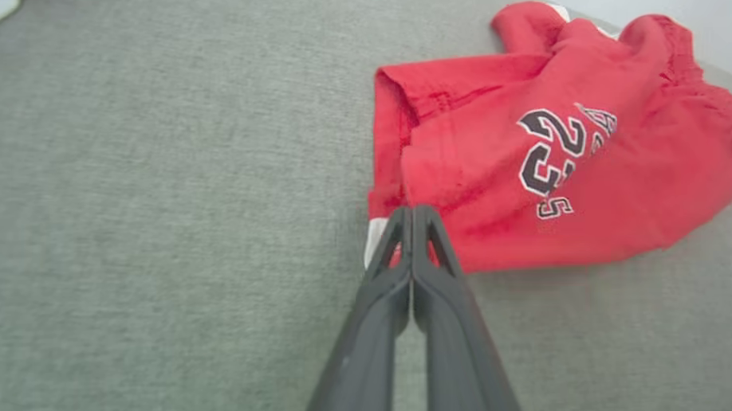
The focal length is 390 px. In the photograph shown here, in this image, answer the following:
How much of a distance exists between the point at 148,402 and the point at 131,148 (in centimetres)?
9.2

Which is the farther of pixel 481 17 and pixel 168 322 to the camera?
pixel 481 17

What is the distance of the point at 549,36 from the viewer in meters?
0.280

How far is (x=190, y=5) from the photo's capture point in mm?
208

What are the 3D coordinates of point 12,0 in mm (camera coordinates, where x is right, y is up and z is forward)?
(-154, 89, 175)

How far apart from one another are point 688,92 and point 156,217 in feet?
1.148

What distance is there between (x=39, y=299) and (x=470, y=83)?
0.202m

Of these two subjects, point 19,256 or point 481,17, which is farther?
point 481,17

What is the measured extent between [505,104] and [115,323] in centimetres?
18.5

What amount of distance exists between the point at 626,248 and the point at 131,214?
217 mm

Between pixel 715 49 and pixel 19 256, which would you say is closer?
pixel 19 256

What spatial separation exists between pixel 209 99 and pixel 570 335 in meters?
0.195

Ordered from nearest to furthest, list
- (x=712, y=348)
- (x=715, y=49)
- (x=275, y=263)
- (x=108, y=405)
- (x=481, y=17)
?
(x=108, y=405) → (x=275, y=263) → (x=712, y=348) → (x=481, y=17) → (x=715, y=49)

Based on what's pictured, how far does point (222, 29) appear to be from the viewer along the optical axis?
20.4cm

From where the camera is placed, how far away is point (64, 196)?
0.141m

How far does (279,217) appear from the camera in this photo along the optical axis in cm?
15.7

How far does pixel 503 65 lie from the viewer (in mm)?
220

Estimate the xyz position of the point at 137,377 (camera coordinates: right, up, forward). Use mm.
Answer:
(-69, -52, 122)

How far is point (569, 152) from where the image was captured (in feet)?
0.552

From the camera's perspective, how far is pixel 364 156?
182 millimetres

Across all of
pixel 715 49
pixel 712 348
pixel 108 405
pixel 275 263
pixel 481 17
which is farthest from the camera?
pixel 715 49

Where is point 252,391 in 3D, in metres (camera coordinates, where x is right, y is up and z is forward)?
(-0.037, -0.061, 0.129)

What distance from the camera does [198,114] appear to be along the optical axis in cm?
17.1
